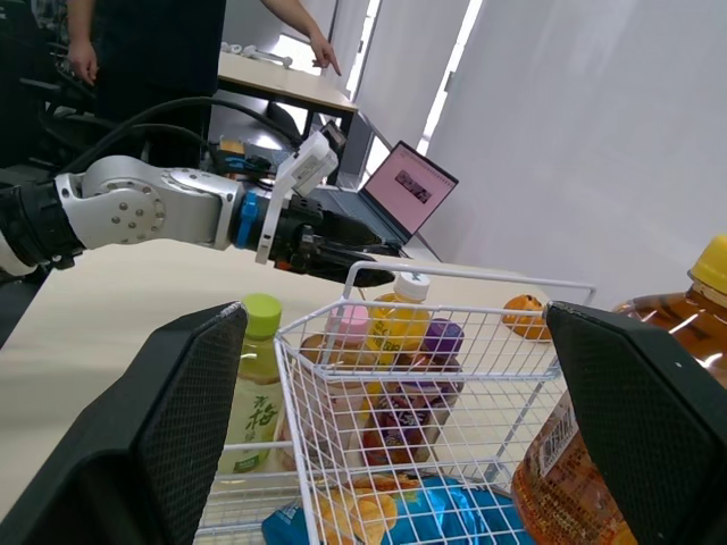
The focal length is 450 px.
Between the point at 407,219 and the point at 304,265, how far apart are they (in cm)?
77.7

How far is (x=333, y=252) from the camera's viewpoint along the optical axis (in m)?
0.376

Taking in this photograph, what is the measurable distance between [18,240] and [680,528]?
385mm

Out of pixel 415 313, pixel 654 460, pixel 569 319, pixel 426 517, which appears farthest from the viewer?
pixel 415 313

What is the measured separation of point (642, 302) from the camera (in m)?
0.182

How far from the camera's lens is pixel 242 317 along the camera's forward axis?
10.0 centimetres

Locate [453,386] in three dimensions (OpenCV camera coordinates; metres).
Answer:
(0.070, 0.085, 0.346)

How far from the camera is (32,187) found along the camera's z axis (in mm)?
317

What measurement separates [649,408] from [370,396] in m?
0.304

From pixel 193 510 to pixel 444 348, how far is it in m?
0.310

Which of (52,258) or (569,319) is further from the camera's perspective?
(52,258)

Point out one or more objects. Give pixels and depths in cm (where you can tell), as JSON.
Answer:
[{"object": "laptop", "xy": [406, 187], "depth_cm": 118.3}, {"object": "person", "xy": [149, 47]}]

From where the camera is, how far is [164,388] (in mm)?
63

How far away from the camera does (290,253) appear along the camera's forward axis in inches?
14.69

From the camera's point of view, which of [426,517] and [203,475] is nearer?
[203,475]

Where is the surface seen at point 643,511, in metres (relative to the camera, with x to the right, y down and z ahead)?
(0.045, 0.037, 0.070)

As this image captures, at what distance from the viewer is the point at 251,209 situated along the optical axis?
356mm

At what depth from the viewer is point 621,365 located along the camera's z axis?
0.242ft
